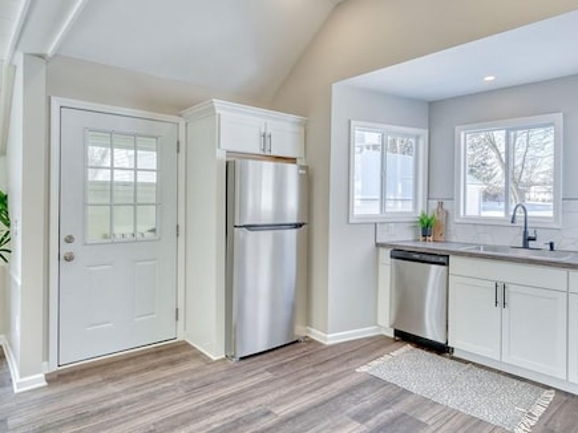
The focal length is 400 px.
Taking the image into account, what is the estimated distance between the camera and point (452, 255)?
3.23 metres

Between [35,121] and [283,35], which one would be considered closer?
[35,121]

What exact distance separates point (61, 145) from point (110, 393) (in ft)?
6.10

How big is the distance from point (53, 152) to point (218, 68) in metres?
1.52

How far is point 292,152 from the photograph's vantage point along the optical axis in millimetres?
3862

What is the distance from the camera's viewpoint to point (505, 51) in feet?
8.61

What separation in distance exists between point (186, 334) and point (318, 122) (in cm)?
231

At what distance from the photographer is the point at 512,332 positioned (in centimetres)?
286

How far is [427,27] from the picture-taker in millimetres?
2785

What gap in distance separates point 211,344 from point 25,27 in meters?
2.58

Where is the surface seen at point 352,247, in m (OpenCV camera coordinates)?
(0.61, 0.29, 3.77)

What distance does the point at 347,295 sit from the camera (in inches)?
149

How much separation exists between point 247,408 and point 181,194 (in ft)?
6.48

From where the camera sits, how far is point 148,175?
12.2 ft

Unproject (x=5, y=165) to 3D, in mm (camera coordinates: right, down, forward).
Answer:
(-2514, -471, 3977)

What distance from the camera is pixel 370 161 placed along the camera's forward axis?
154 inches

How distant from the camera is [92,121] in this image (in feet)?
11.3

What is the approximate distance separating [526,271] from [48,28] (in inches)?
139

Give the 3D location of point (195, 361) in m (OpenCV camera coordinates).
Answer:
(-0.73, 1.18, 3.47)

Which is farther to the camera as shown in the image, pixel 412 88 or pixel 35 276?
pixel 412 88

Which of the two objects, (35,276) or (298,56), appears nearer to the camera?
(35,276)
